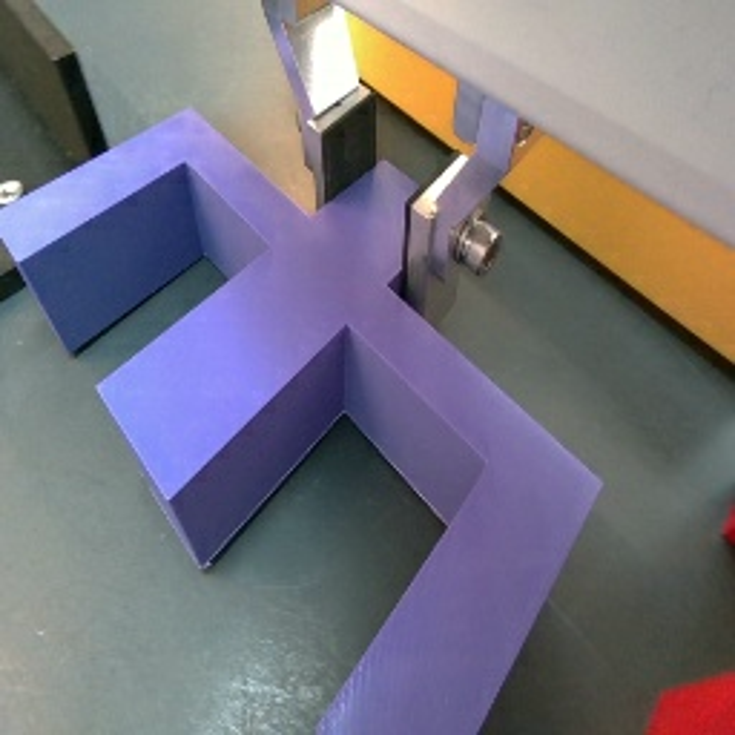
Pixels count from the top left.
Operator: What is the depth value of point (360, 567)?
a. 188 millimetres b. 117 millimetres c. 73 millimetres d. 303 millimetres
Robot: b
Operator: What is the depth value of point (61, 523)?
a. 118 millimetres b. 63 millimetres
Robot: a
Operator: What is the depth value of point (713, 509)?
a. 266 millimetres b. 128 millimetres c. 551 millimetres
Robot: b
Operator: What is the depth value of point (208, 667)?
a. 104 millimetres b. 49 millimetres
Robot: a
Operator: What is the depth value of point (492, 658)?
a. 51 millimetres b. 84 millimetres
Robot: b
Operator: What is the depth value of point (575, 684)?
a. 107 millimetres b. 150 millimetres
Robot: a
